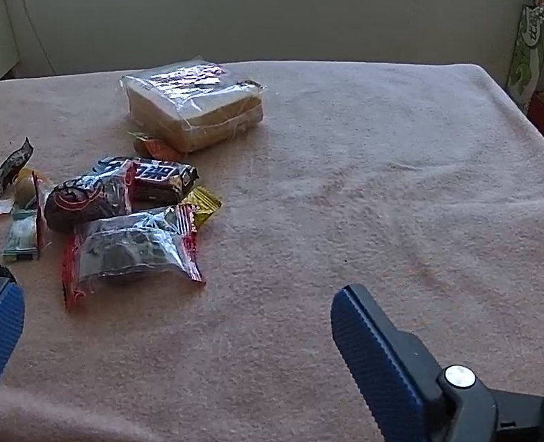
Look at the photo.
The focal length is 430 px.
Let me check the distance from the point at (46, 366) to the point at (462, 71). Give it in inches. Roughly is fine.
~19 inches
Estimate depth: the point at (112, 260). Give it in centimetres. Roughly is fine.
21 centimetres.
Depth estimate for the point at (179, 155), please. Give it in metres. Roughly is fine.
I'd estimate 0.32 metres.
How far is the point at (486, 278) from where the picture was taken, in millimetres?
Around 236 millimetres.
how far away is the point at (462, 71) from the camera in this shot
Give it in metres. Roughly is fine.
0.44 metres or so.
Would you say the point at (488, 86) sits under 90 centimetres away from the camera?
yep
